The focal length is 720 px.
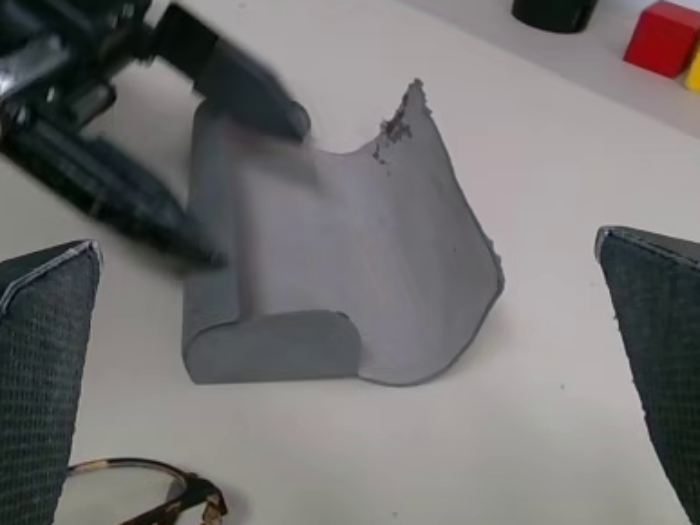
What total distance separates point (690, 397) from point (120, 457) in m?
0.164

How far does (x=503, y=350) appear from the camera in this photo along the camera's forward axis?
26.7 centimetres

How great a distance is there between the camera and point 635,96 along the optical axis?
479 millimetres

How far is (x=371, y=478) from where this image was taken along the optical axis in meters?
0.216

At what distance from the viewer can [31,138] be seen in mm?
209

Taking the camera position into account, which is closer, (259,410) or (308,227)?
(259,410)

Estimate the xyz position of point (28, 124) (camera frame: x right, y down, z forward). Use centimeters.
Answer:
(-9.7, -4.2, 20.7)

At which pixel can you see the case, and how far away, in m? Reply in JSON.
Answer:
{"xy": [333, 259], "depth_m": 0.291}

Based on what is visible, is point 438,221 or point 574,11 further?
point 574,11

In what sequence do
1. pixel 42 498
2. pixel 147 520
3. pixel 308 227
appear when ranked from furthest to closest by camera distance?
pixel 308 227, pixel 147 520, pixel 42 498

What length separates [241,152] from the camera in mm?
308

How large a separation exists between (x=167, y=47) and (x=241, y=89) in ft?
0.111

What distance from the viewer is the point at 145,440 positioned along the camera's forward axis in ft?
0.688

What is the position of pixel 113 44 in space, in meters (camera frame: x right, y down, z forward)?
(-0.081, -0.075, 0.235)

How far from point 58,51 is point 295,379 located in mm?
130

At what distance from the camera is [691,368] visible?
0.084 metres

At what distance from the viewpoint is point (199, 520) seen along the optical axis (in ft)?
0.632

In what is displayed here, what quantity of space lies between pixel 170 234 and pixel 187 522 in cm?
8.4
